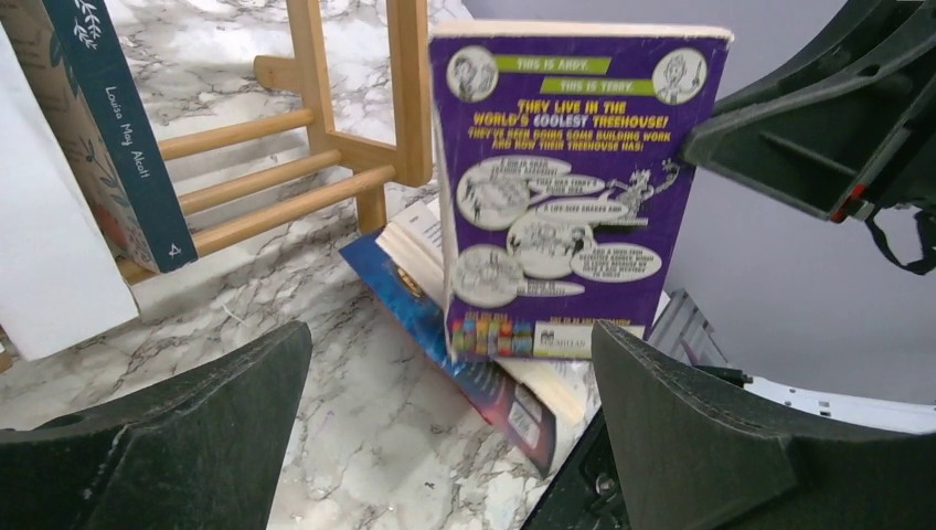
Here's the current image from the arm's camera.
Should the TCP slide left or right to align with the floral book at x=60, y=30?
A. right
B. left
B
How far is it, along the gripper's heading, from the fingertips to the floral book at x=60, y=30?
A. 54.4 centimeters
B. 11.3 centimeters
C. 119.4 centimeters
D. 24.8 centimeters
B
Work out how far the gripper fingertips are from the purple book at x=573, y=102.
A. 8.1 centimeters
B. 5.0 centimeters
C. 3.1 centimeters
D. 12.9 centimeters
D
